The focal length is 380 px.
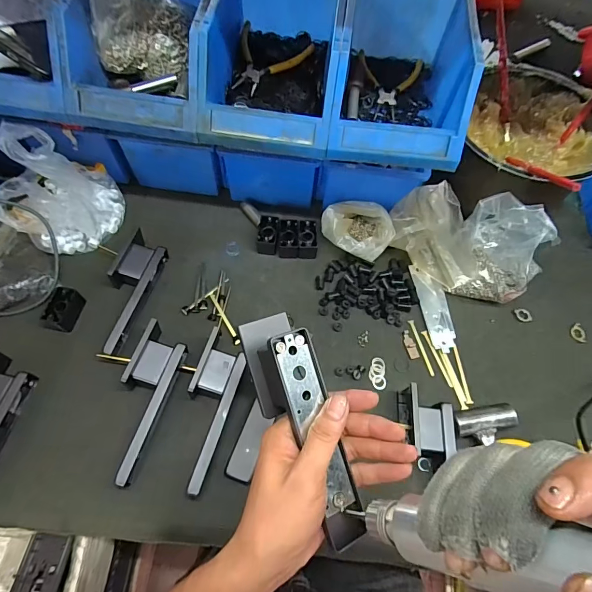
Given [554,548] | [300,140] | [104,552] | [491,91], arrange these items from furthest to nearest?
1. [491,91]
2. [104,552]
3. [300,140]
4. [554,548]

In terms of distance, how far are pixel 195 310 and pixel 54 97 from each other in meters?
0.302

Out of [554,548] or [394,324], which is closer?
[554,548]

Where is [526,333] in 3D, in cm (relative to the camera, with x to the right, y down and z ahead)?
(33.1, 5.4, 54.1)

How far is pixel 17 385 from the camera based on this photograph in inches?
17.79

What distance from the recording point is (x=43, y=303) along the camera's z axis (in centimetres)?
50.8

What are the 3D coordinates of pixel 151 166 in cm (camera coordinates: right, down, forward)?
(-22.4, -20.1, 58.3)

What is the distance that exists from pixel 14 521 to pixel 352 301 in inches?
19.06

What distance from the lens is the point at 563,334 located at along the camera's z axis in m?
0.540

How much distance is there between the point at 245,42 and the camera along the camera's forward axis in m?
0.528

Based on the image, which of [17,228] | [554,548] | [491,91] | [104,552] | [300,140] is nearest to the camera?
[554,548]

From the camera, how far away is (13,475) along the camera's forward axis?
0.439 metres

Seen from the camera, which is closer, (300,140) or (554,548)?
(554,548)

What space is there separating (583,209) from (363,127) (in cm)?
46.6

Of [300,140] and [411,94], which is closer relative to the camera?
[300,140]

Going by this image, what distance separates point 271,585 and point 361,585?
295mm

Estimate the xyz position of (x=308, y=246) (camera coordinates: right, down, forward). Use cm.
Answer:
(1.8, -7.3, 55.8)

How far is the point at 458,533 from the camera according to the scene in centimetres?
17.1

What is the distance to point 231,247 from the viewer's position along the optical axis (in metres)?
0.583

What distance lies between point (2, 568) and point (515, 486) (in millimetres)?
572

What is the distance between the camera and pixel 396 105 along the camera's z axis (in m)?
0.520

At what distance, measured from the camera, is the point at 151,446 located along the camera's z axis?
0.450 m

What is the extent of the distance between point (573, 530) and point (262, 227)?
50.4 centimetres
